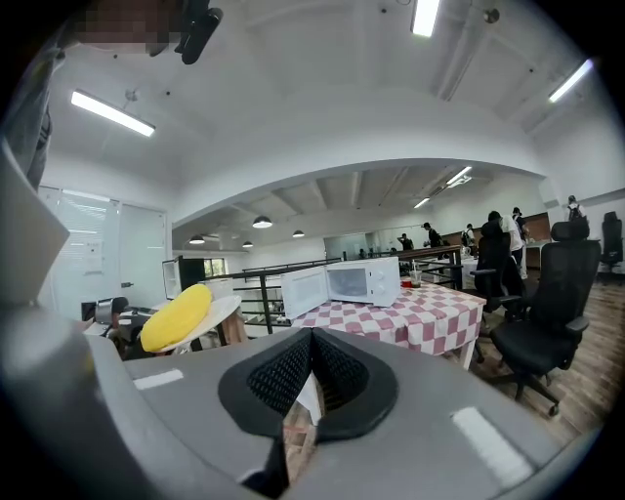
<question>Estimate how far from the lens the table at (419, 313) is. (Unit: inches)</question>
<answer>22.1 inches</answer>
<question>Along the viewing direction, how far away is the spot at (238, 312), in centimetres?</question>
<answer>165.3 centimetres</answer>
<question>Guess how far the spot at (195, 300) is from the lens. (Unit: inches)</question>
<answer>7.5 inches</answer>
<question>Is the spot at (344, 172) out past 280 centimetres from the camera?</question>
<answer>no</answer>
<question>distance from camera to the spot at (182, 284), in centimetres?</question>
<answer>97.2 centimetres</answer>
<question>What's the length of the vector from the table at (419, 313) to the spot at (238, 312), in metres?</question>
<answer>1.846 metres</answer>
